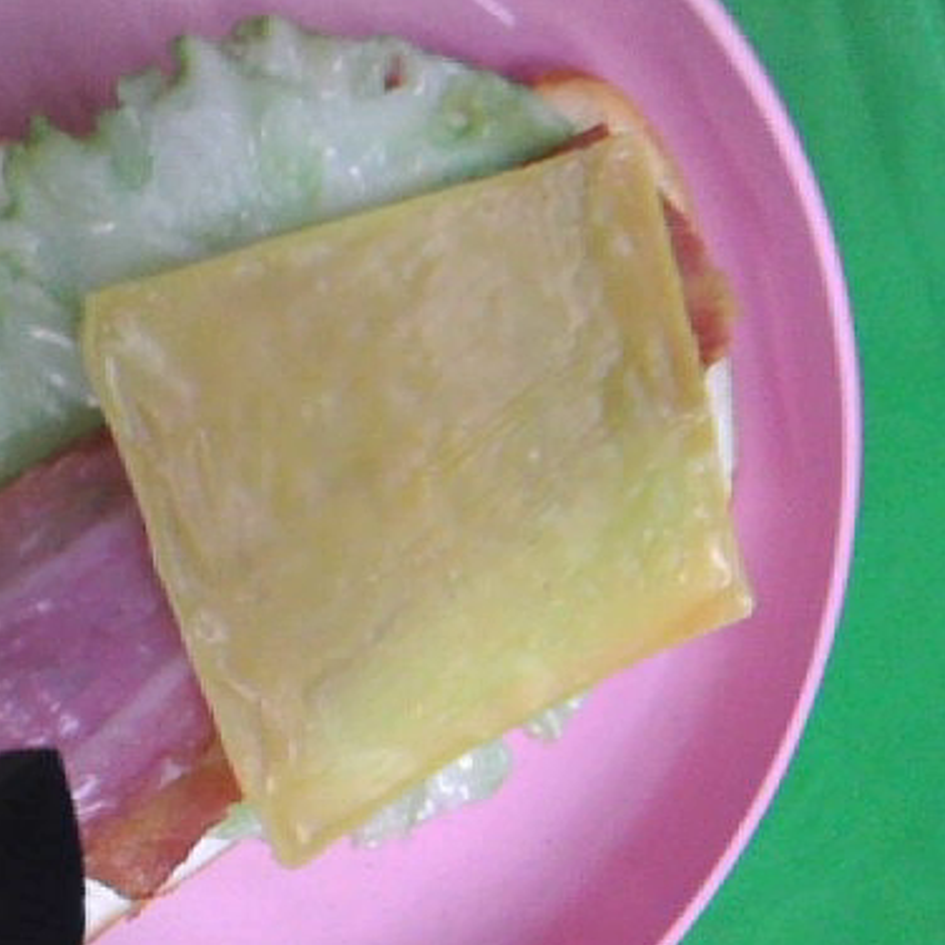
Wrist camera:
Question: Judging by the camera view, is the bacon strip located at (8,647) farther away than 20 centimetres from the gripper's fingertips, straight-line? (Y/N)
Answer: N

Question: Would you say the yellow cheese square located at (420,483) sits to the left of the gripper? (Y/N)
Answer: Y

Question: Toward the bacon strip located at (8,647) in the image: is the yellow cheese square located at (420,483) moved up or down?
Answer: down

